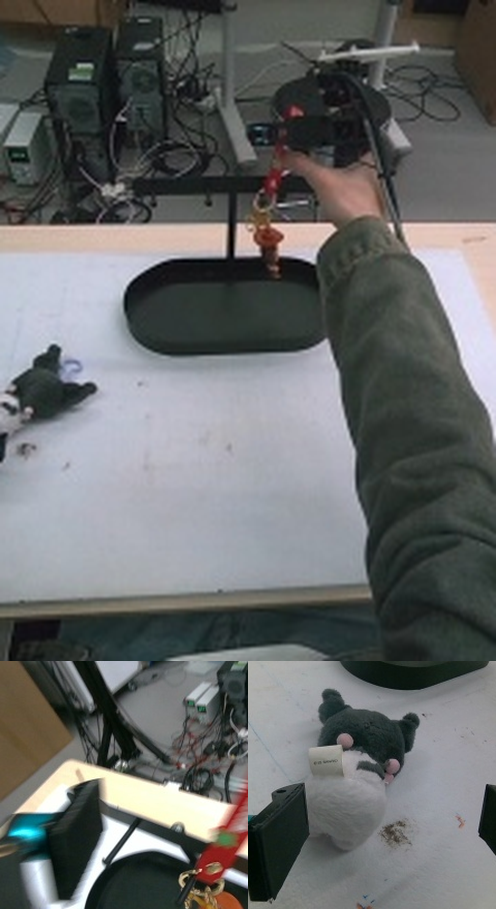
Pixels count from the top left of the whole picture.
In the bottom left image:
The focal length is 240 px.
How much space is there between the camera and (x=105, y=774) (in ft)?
1.950

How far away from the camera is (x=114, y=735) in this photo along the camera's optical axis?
1.486m

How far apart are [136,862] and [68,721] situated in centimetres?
215.4

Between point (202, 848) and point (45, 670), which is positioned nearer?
point (202, 848)

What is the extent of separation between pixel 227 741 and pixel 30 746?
140.7 cm

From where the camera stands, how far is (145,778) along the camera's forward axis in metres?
1.442

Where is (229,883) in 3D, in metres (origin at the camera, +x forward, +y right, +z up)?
(0.285, 0.131, -0.123)

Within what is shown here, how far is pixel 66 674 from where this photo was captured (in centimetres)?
185.5

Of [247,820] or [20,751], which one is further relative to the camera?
[20,751]

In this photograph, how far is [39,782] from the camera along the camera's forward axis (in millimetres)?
1900

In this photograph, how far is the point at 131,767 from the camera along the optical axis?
1563 mm

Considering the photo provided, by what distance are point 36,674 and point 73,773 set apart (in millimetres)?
1759

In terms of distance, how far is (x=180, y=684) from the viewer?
2041 mm

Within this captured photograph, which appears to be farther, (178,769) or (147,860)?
(178,769)

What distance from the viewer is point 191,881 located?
0.484 feet

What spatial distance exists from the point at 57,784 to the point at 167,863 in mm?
392

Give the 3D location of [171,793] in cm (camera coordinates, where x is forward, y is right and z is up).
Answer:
(47.0, 9.4, -1.7)
